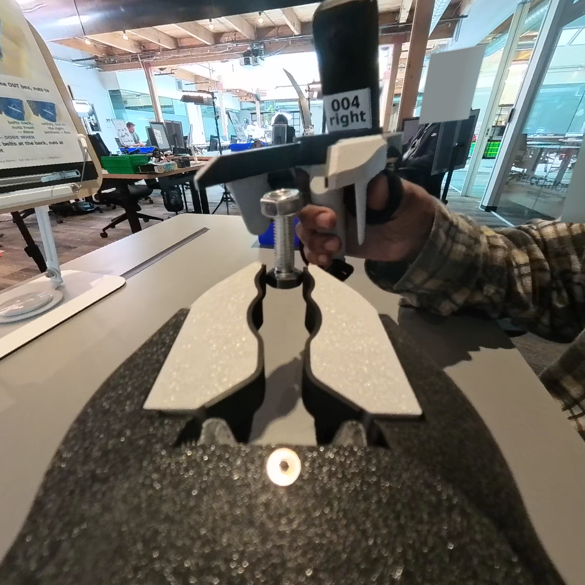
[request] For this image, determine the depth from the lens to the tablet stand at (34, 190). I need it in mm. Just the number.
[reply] 329
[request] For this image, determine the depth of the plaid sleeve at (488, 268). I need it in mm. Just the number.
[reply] 278
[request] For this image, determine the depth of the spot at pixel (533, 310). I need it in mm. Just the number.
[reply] 296
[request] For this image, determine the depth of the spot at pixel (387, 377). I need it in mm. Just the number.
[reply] 73
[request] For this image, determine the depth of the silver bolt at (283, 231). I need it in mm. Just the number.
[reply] 116
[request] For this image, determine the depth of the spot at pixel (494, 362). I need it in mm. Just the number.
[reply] 290
